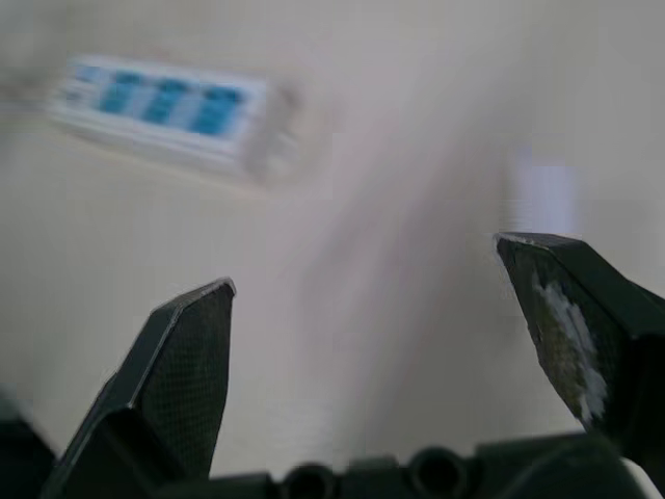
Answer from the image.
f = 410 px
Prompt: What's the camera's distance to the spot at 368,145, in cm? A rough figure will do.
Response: 22 centimetres

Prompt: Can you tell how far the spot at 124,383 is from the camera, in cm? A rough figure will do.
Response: 6 centimetres

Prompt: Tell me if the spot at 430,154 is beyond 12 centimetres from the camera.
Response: yes

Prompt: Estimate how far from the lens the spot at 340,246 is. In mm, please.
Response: 205 millimetres

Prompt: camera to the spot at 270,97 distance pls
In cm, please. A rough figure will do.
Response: 22 centimetres

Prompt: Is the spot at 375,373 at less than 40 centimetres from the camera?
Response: yes

